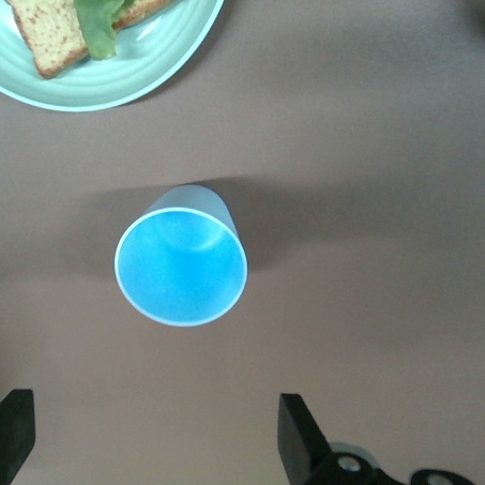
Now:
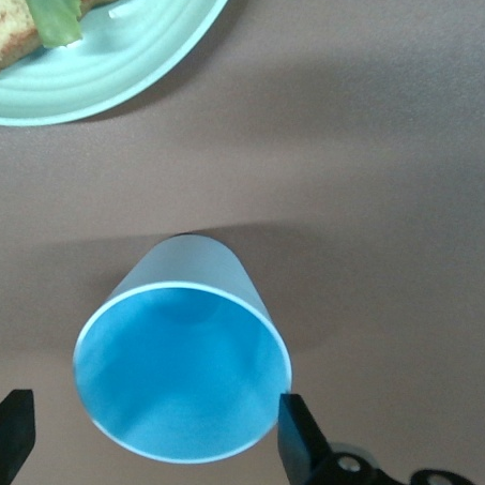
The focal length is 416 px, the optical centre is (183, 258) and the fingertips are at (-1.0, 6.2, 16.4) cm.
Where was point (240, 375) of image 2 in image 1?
[221, 276]
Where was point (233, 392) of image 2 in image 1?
[216, 286]
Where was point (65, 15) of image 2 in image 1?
[107, 41]
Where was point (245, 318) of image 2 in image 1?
[224, 238]
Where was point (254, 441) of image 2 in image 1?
[226, 309]
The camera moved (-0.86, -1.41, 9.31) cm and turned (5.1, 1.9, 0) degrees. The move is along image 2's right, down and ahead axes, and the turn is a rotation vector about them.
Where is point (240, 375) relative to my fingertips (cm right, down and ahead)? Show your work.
Same point in image 1: (221, 276)
Lens distortion: small
With the camera's turn undone = (221, 276) rotated by (-5.1, -1.9, 0) degrees = (207, 313)
Disparity in y = 313 - 375 = -62 px
Pixels from centre = 313 - 258 = 55 px
Depth = (focal length · move down - pixels from centre · move ahead) / disparity = (416 · (-1.41) - 55 · 9.31) / (-62) = (-586.56 - 512.05) / (-62) = -1098.61 / (-62) = 17.7 cm
Right of the camera = (x - centre x) · depth / focal length = (240 - 183) · 17.7 / 416 = 2.4 cm
Down from the camera = (y - centre y) · depth / focal length = (375 - 258) · 17.7 / 416 = 5.0 cm
From the fingertips = (right, down, depth) - fingertips = (2.4, 5.0, 17.7) - (-1.0, 6.2, 16.4) = (3.4, -1.2, 1.3) cm
Between the fingers? maybe
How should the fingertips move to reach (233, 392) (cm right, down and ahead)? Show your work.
Same point in image 1: (216, 286)
Lens distortion: small
With the camera's turn undone = (216, 286) rotated by (-5.1, -1.9, 0) degrees = (202, 323)
Disparity in y = 323 - 392 = -69 px
Pixels from centre = 323 - 258 = 65 px
Depth = (focal length · move down - pixels from centre · move ahead) / disparity = (416 · (-1.41) - 65 · 9.31) / (-69) = (-586.56 - 605.15) / (-69) = -1191.71 / (-69) = 17.3 cm
Right of the camera = (x - centre x) · depth / focal length = (233 - 183) · 17.3 / 416 = 2.1 cm
Down from the camera = (y - centre y) · depth / focal length = (392 - 258) · 17.3 / 416 = 5.6 cm
From the fingertips = (right, down, depth) - fingertips = (2.1, 5.6, 17.3) - (-1.0, 6.2, 16.4) = (3.1, -0.6, 0.9) cm
Between the fingers? maybe
